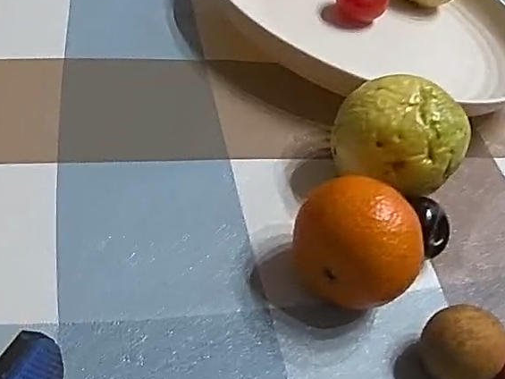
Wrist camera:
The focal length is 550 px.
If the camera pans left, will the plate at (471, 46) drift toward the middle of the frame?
no

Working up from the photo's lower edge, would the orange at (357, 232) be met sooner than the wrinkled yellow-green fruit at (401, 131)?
yes

